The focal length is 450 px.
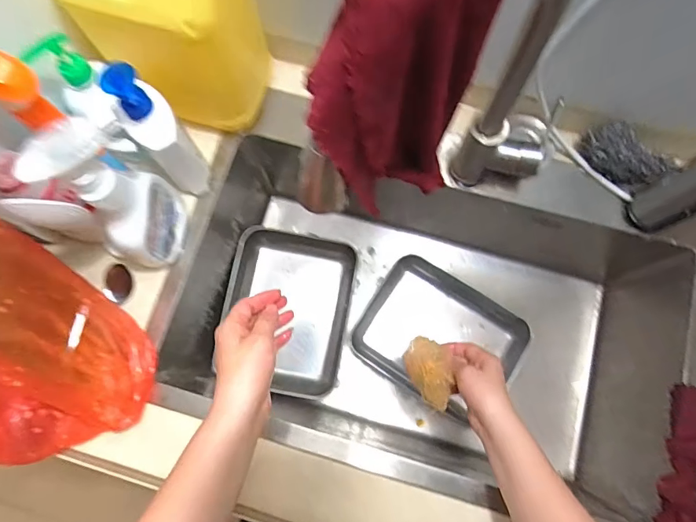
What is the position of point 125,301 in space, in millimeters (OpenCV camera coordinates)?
(-282, 51, 568)

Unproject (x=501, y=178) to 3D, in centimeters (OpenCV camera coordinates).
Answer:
(20.9, -11.2, 61.1)

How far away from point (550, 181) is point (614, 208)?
8.9cm

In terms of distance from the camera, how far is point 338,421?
0.730 meters

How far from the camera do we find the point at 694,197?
48.7 cm

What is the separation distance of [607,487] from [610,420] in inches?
3.60

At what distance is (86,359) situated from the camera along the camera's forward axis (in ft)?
1.592

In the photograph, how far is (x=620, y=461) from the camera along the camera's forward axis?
61.8 centimetres

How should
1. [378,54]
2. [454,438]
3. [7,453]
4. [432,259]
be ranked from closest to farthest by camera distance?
1. [378,54]
2. [7,453]
3. [454,438]
4. [432,259]

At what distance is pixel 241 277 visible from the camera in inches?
29.21

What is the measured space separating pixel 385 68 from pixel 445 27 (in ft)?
0.136

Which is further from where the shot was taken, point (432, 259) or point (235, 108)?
point (432, 259)

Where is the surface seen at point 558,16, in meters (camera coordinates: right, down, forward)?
(0.157, -0.181, 0.333)

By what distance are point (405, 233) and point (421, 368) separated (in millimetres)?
305

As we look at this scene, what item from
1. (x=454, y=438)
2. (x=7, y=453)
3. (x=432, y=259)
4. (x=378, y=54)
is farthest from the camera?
(x=432, y=259)

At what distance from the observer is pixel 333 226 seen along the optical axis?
2.605 feet

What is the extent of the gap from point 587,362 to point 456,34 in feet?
2.126

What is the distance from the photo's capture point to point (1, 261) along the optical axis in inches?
15.93

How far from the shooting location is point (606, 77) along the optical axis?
527 millimetres

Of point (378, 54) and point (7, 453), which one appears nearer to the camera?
point (378, 54)

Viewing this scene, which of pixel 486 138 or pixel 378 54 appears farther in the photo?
pixel 486 138

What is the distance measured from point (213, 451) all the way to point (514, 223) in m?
0.514

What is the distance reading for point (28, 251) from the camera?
430 mm
